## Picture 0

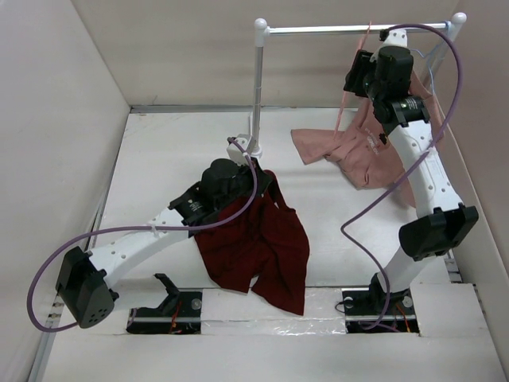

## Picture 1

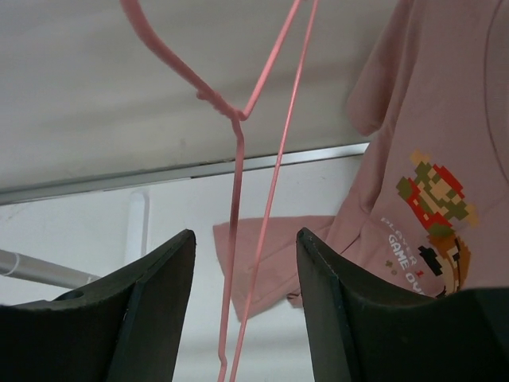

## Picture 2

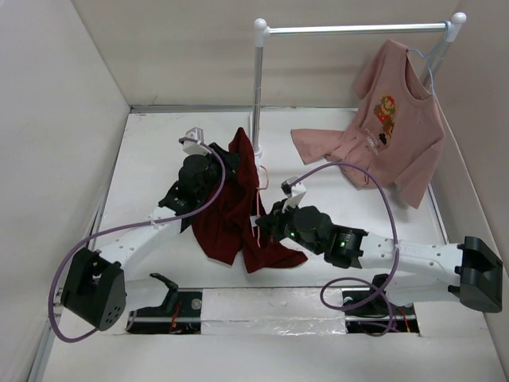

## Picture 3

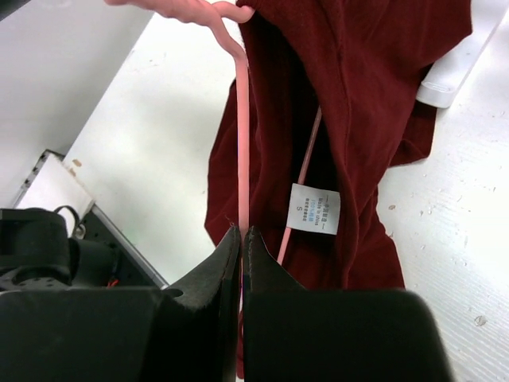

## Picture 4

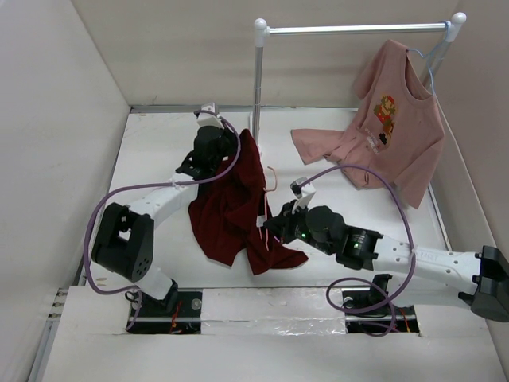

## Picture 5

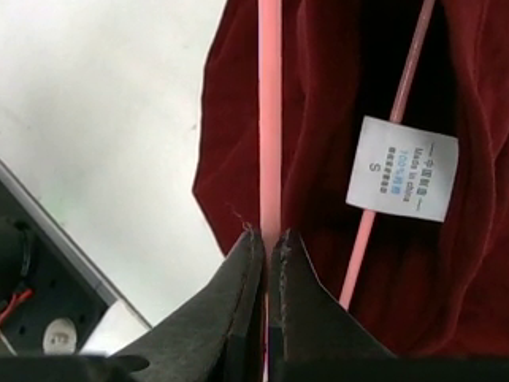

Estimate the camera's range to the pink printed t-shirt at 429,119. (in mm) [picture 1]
The pink printed t-shirt at 429,119 appears at a camera distance of 297 mm.

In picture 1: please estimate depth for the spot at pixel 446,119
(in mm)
Seen from the camera, the spot at pixel 446,119 lies at a depth of 273 mm.

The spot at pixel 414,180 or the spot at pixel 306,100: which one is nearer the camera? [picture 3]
Of the spot at pixel 414,180 and the spot at pixel 306,100, nearest the camera position is the spot at pixel 306,100.

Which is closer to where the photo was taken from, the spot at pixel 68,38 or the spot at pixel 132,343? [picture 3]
From the camera's viewpoint, the closer of the spot at pixel 68,38 and the spot at pixel 132,343 is the spot at pixel 132,343.

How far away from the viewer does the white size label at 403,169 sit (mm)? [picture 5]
The camera sees the white size label at 403,169 at a depth of 195 mm.

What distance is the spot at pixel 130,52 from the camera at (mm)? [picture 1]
The distance from the camera to the spot at pixel 130,52 comes out to 398 mm.

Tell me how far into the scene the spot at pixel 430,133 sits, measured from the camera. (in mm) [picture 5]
The depth of the spot at pixel 430,133 is 191 mm.

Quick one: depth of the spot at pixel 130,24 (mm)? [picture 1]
Relative to the camera, the spot at pixel 130,24 sits at a depth of 359 mm.

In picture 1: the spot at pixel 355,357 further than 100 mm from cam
no

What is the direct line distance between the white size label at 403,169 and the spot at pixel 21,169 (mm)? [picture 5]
The real-world distance between the white size label at 403,169 and the spot at pixel 21,169 is approximately 388 mm.

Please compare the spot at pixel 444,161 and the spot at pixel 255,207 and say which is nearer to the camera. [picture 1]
Between the spot at pixel 444,161 and the spot at pixel 255,207, the one more in the foreground is the spot at pixel 444,161.

